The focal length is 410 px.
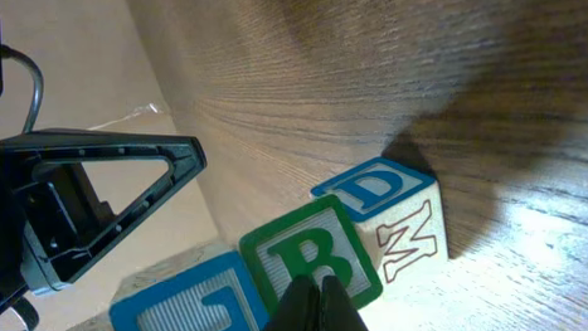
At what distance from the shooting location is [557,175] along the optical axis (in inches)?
3.22

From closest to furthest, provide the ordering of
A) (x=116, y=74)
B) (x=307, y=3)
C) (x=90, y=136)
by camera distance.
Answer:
(x=307, y=3)
(x=90, y=136)
(x=116, y=74)

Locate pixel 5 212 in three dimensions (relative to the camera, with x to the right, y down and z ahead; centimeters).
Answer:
(-11.7, 1.9, 17.1)

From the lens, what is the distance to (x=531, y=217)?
0.302 feet

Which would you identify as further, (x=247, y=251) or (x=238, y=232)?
(x=238, y=232)

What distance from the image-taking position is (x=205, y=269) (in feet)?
0.32

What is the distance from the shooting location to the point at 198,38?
318 millimetres

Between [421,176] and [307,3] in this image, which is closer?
[421,176]

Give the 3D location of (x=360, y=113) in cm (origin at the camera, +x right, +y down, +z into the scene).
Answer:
(2.4, -1.8, 14.2)

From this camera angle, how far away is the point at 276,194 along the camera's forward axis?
0.949 ft

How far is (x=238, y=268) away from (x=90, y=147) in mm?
112

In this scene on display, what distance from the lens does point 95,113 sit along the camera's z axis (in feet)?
2.29

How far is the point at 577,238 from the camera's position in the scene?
8.4 cm

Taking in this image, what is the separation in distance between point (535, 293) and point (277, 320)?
7.1 cm

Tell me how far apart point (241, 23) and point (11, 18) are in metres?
0.61

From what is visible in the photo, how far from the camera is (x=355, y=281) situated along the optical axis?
104 mm

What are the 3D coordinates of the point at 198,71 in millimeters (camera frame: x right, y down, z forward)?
(-85, -85, 367)

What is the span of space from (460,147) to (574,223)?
31mm

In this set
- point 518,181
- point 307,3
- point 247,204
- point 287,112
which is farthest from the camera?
point 247,204

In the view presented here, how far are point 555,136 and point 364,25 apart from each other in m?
0.06

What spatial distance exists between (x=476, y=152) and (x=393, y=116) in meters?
0.03

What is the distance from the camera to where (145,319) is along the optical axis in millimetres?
92
